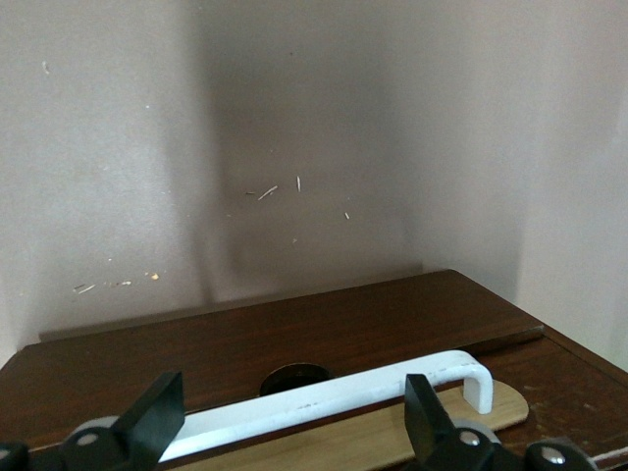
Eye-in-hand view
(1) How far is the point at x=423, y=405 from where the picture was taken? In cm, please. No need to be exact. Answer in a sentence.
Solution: The camera is separated from the point at x=423, y=405 by 12 centimeters.
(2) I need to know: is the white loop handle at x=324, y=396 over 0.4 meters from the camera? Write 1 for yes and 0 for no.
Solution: 0
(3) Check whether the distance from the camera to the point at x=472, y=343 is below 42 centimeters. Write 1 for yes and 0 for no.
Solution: 1
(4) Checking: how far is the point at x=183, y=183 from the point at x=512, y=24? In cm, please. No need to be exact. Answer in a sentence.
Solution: Going straight from the point at x=183, y=183 to the point at x=512, y=24 covers 28 centimeters.
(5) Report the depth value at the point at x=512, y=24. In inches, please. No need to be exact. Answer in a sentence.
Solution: The range from the camera to the point at x=512, y=24 is 12 inches.
